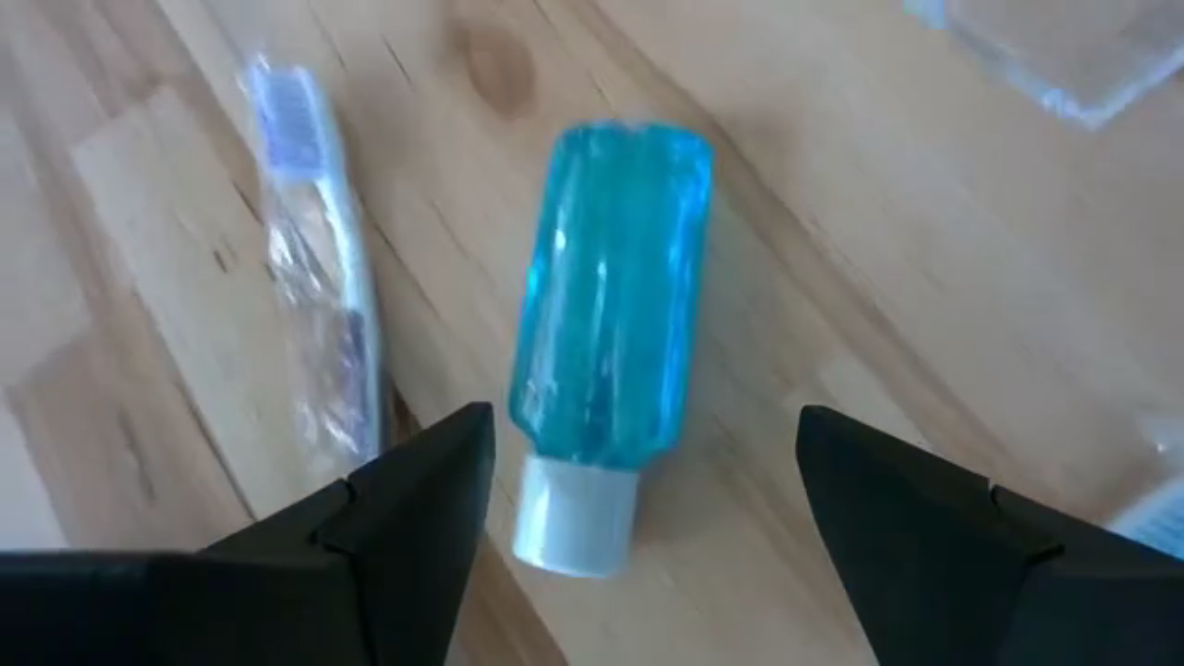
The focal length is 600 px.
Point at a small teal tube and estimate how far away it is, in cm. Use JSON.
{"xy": [611, 296], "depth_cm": 11.3}
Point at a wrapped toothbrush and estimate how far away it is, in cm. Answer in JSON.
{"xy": [315, 315], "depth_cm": 14.7}
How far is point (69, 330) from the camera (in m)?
0.156
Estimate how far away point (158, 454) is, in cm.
14.7
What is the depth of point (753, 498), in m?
0.129
